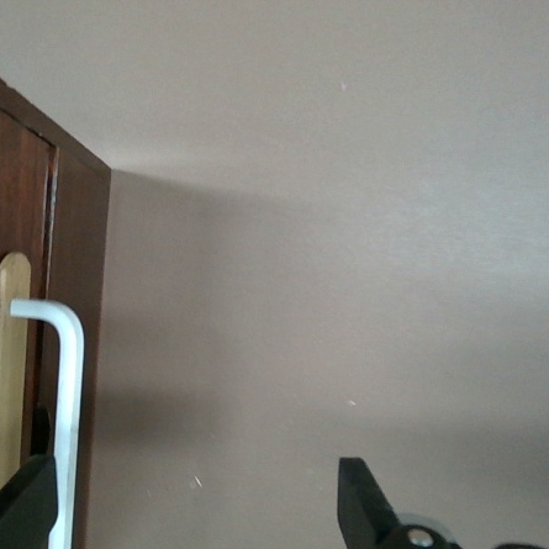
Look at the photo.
How far off are the gripper fingertips from the white bar handle at (64, 394)? (Unit: meters) Digits only. Answer: 0.083
